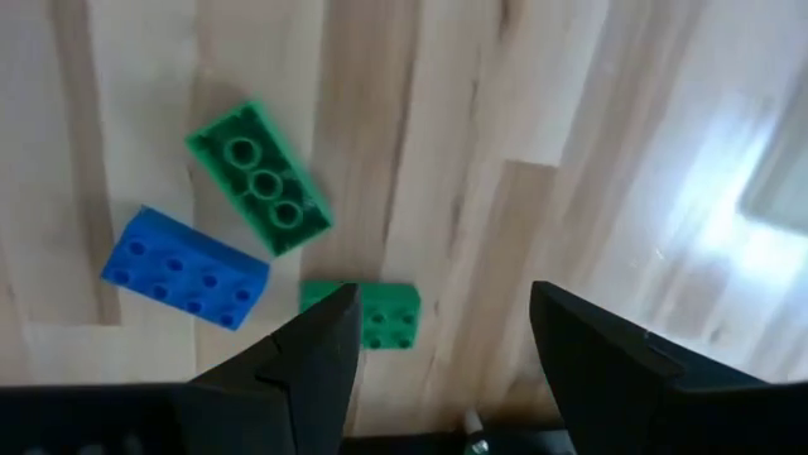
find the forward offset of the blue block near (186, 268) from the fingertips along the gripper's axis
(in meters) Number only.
0.07

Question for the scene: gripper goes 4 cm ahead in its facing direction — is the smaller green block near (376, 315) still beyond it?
yes

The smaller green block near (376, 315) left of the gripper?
yes

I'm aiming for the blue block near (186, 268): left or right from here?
left

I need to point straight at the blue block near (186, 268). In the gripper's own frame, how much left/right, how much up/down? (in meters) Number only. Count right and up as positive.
-0.11, -0.03

